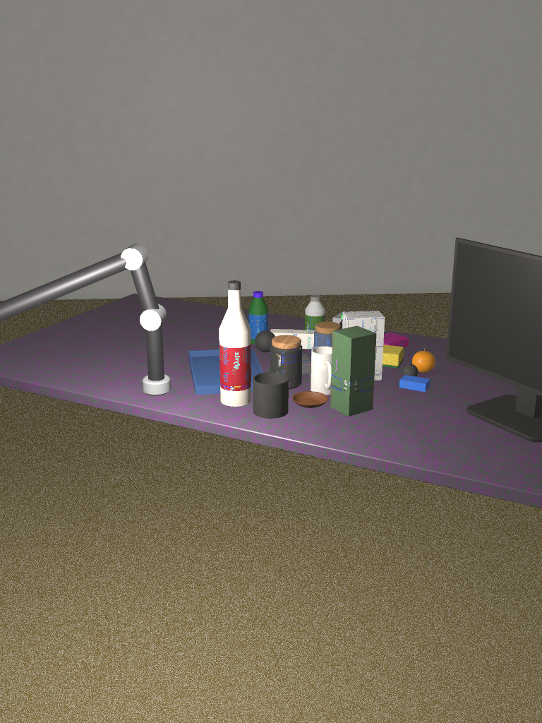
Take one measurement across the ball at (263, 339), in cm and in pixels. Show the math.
True size ≈ 5.9 cm
Edge pixels: (260, 350), (267, 330)
Size in the image = √((267 - 260)² + (350 - 330)²) = 21 px
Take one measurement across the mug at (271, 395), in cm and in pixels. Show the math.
True size ≈ 8.1 cm
Edge pixels: (253, 395), (288, 395)
Size in the image = 288 - 253 = 35 px
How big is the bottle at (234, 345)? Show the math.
True size ≈ 30.7 cm
Edge pixels: (233, 280), (236, 406)
Size in the image = √((236 - 233)² + (406 - 280)²) = 126 px
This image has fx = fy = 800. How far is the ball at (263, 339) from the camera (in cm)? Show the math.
Distance from the camera = focal length · true size / size in the image = 800 · 5.9 / 21 = 224.8 cm
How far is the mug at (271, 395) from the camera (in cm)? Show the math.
Distance from the camera = focal length · true size / size in the image = 800 · 8.1 / 35 = 185.1 cm
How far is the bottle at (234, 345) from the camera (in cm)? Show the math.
Distance from the camera = focal length · true size / size in the image = 800 · 30.7 / 126 = 194.9 cm
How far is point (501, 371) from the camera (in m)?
1.898
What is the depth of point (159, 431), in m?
3.490
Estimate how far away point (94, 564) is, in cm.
254.9
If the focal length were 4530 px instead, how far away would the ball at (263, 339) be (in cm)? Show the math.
Distance from the camera = focal length · true size / size in the image = 4530 · 5.9 / 21 = 1272.7 cm
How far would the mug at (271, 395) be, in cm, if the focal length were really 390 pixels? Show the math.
Distance from the camera = focal length · true size / size in the image = 390 · 8.1 / 35 = 90.3 cm
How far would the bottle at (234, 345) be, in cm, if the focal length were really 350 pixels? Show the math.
Distance from the camera = focal length · true size / size in the image = 350 · 30.7 / 126 = 85.3 cm
